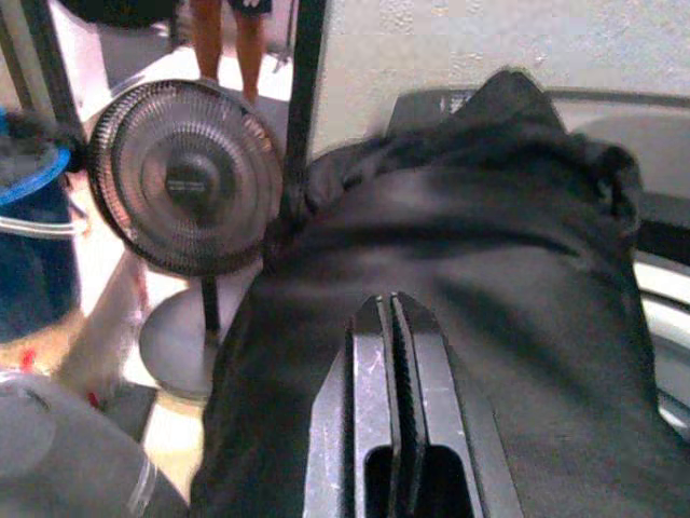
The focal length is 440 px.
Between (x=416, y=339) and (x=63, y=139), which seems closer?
(x=416, y=339)

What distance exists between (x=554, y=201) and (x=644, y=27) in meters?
0.41

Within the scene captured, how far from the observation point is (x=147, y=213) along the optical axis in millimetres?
789

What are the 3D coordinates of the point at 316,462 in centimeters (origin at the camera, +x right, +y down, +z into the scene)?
(-0.4, 3.1, 6.2)

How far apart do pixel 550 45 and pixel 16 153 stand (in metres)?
0.75

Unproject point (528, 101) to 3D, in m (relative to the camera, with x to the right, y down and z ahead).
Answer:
(0.103, -0.083, 0.241)

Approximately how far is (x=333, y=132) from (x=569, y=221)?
1.371ft

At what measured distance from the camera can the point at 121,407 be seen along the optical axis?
0.94 m

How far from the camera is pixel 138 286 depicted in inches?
41.13

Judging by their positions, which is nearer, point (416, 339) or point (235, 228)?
point (416, 339)

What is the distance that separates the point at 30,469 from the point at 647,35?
2.192 ft

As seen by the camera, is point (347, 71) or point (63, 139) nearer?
point (347, 71)

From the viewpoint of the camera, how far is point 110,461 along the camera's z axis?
33.6 centimetres

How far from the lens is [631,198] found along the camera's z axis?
208mm

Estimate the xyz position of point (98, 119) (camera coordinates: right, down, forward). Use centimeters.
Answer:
(-40.2, -21.6, 71.0)

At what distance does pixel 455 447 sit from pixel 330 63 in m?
0.52

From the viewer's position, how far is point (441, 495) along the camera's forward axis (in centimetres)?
6.2

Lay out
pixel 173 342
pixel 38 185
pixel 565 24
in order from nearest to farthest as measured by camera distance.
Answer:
1. pixel 565 24
2. pixel 38 185
3. pixel 173 342

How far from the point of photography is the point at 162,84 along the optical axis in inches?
27.62

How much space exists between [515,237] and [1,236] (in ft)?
2.33

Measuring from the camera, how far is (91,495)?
316 mm

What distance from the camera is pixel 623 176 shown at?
0.21 metres

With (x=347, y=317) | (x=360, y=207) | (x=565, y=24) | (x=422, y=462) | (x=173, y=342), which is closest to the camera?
(x=422, y=462)
